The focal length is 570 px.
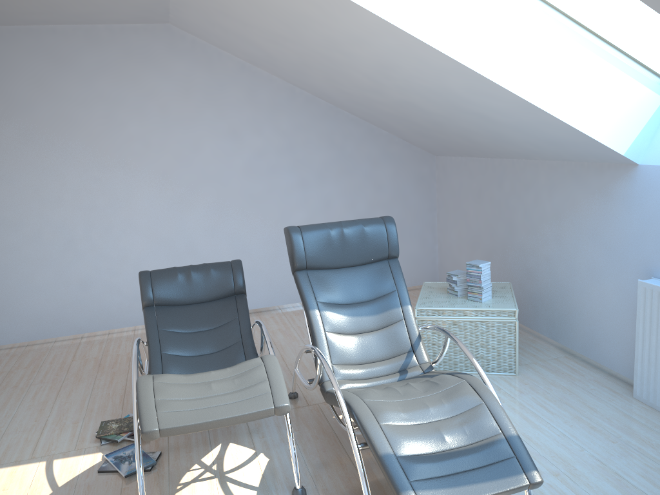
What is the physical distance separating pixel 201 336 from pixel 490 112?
2464 mm

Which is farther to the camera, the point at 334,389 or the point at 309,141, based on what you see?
the point at 309,141

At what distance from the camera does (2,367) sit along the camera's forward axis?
5025mm

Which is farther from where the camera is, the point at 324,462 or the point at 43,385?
the point at 43,385

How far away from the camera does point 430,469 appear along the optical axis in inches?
95.1

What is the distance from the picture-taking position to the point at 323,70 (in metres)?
4.68

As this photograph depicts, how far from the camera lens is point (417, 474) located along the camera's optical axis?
2389mm

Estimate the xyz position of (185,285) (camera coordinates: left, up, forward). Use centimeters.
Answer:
(102, -27, 405)

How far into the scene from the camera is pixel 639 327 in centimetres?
363

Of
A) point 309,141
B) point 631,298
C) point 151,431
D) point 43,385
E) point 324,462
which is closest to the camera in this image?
point 151,431

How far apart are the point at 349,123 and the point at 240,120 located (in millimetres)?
1140

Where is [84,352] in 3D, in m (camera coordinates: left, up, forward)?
(2.25, -0.97, 5.24)

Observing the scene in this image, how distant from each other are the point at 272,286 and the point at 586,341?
3.13 metres

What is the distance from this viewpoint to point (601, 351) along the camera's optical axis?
416 cm

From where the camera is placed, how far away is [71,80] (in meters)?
5.25

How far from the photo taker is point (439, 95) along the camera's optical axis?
399cm

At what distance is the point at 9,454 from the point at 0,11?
3.35 meters

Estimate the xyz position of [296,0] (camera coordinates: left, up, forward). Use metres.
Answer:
(0.19, 1.43, 3.31)

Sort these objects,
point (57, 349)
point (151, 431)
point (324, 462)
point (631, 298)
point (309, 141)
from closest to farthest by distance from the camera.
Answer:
point (151, 431)
point (324, 462)
point (631, 298)
point (57, 349)
point (309, 141)

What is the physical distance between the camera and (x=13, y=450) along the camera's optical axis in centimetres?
359

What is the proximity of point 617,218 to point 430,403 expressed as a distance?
206cm

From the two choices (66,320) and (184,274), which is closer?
(184,274)

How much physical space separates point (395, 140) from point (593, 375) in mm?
3192
